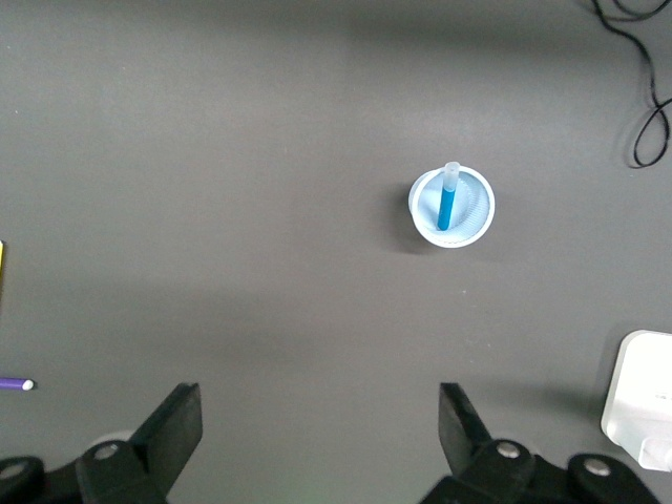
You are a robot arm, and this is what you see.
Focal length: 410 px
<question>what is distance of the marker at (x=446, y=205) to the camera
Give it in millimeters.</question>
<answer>Looks like 476 mm.</answer>
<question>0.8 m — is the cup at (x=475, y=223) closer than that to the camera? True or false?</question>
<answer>True</answer>
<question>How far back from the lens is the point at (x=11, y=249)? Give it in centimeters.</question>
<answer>It's roughly 58.2 cm from the lens.</answer>
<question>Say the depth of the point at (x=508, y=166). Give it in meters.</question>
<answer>0.527 m from the camera.</answer>
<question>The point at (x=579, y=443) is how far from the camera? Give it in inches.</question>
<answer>It's about 23.0 in away.</answer>
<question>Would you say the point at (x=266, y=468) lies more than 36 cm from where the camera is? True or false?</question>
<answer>True</answer>
